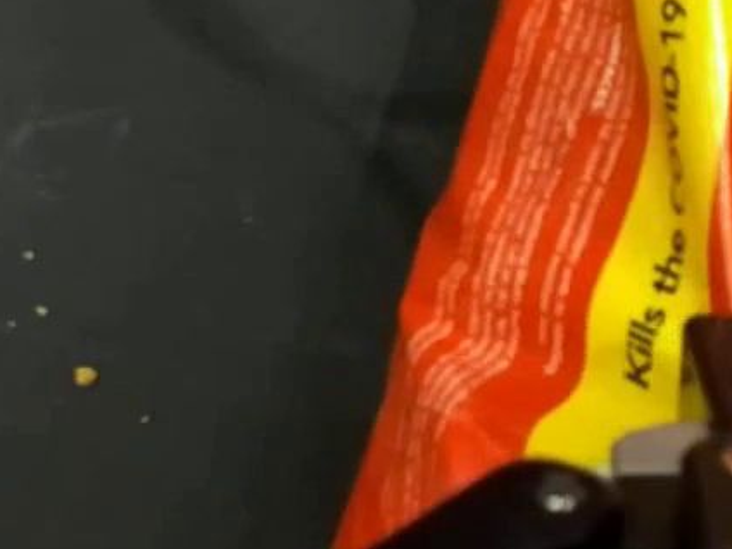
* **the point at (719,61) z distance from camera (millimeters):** 153
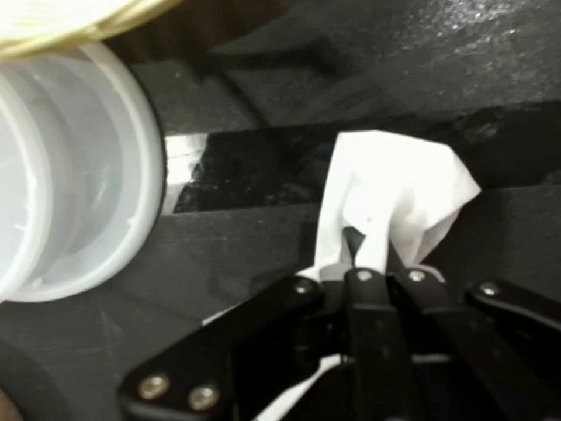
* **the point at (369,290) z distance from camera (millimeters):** 118
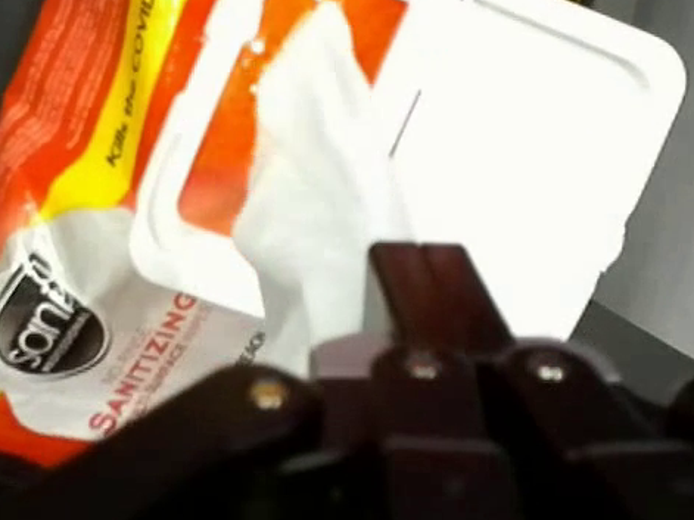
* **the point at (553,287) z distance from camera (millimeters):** 312
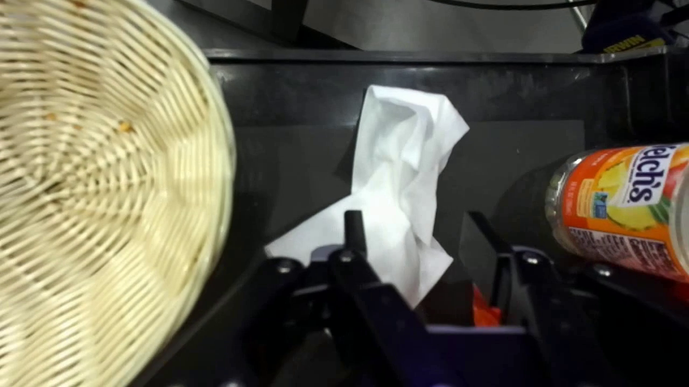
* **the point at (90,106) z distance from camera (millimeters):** 171
